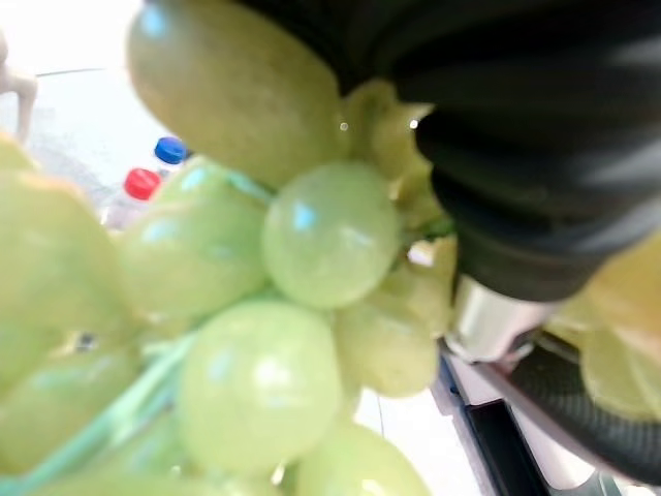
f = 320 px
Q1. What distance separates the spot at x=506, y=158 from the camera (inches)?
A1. 2.0 in

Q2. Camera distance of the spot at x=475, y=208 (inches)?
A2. 2.4 in

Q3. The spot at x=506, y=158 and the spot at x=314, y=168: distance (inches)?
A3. 1.4 in

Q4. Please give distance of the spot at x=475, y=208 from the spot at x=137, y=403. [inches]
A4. 2.9 in

